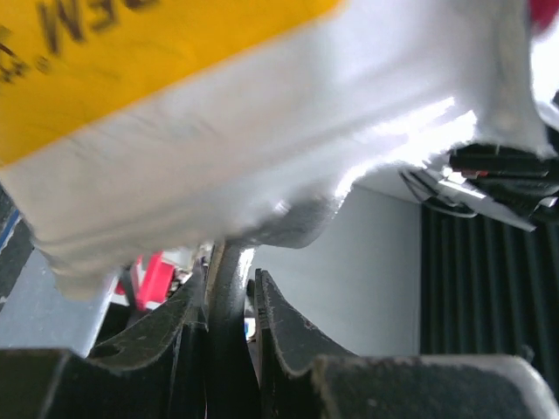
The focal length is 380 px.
In this picture, how far from the camera is the spot at <402, 305>? Reply in plain English.
The spot at <402, 305> has a depth from the camera of 11.4 ft.
Camera distance of the spot at <404, 349>? Reply in plain English.
The distance between the lens and the spot at <404, 349> is 10.9 ft.
Estimate the camera's range to the spot at <456, 329>. Reply in plain English.
Measured from the camera, the spot at <456, 329> is 9.9 ft away.
